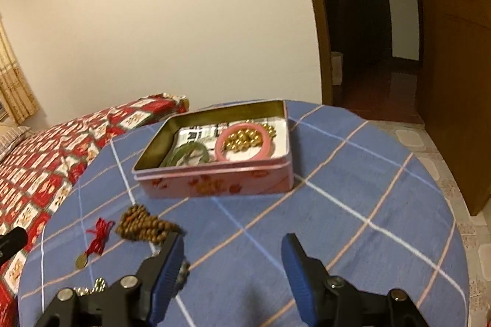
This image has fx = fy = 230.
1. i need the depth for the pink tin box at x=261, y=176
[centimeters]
23.6 cm
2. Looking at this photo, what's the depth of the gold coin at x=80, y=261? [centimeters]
23.8 cm
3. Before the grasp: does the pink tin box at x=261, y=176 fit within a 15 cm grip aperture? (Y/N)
N
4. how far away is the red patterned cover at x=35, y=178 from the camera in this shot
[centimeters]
48.2 cm
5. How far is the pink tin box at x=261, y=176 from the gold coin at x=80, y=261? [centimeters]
25.4 cm
